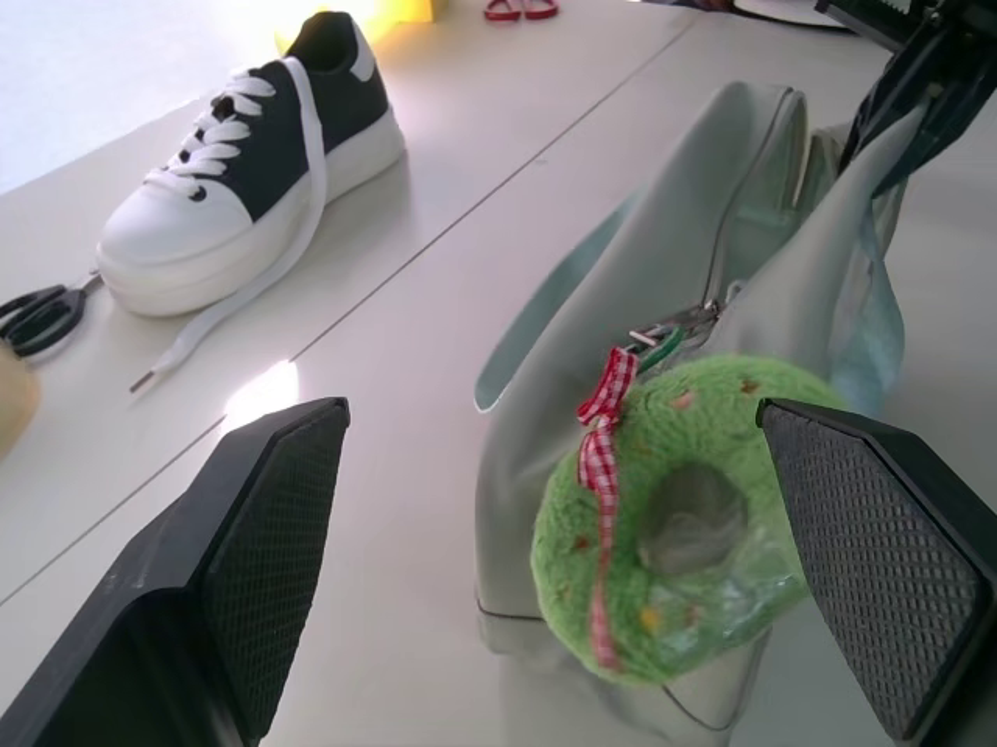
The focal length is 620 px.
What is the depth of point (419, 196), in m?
0.459
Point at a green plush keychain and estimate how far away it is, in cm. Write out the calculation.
Position in the image: (697, 575)
Edges: (646, 681), (710, 356)
Size in the image = √((710 − 646)² + (681 − 356)²) = 331 px
Real size ≈ 6.7 cm
Depth = focal length × real size ÷ size in the image = 620 × 6.7 ÷ 331 = 12.5 cm
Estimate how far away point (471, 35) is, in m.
0.672
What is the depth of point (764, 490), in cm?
11.7
